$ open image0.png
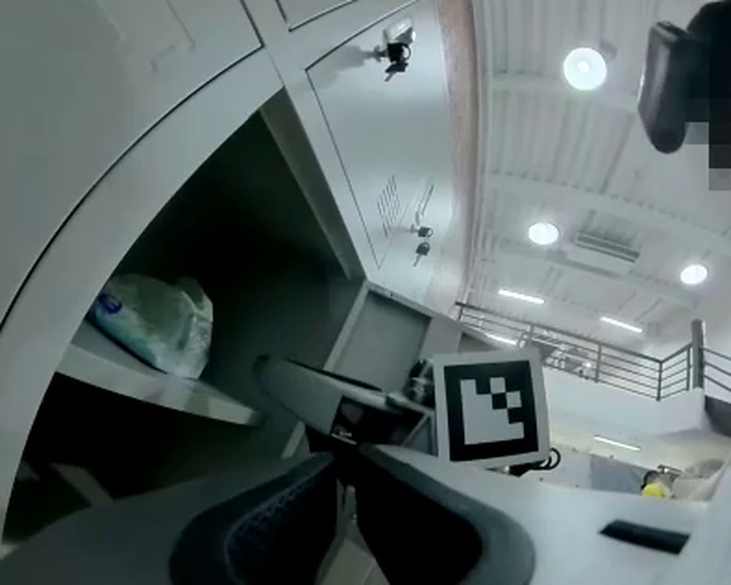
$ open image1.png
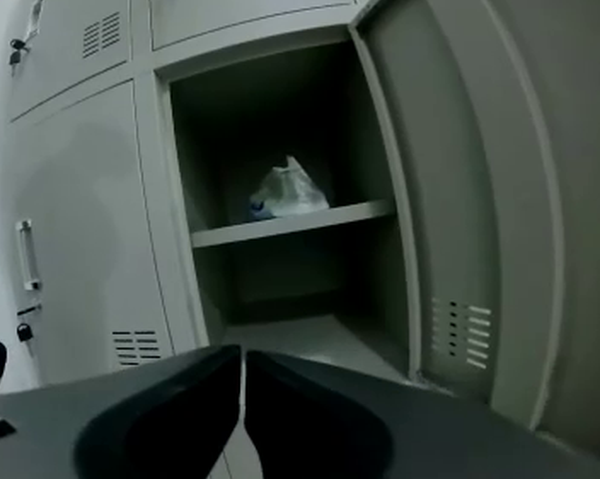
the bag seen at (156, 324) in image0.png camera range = 0.24 metres.
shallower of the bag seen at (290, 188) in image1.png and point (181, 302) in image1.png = Point (181, 302) in image1.png.
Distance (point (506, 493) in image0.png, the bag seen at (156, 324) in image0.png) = 0.31 metres.
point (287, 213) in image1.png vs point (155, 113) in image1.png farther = Point (287, 213) in image1.png.
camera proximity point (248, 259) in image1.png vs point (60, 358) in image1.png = Point (60, 358) in image1.png.
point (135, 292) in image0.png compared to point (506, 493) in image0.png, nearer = Point (506, 493) in image0.png.
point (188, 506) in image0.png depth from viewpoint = 0.05 metres.
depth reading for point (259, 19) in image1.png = 0.25 metres.
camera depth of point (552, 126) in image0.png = 3.15 metres.
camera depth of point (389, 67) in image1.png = 0.24 metres.
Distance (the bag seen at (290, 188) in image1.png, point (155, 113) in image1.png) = 0.21 metres.
